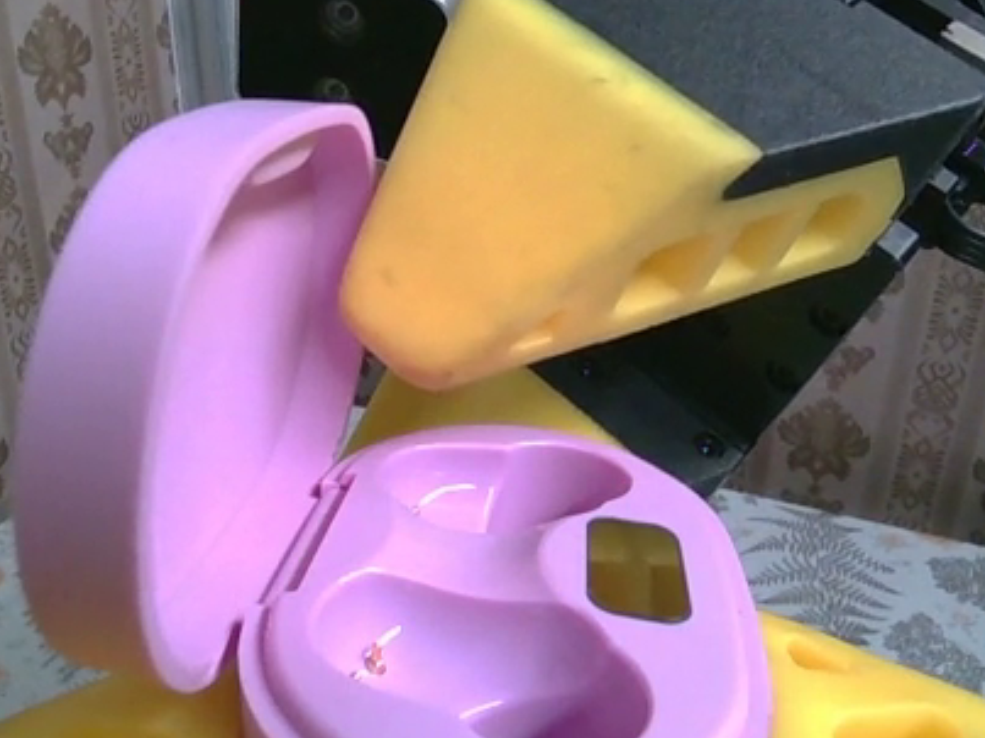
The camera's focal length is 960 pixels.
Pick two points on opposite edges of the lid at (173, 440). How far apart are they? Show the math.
Real size ≈ 4.0 cm
Opposite edges: (114, 668), (262, 103)
Size in pixels = √((262 - 114)² + (668 - 103)²) = 584 px
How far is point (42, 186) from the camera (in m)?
0.70
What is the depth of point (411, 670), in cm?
7.2
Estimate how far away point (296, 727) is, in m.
0.06
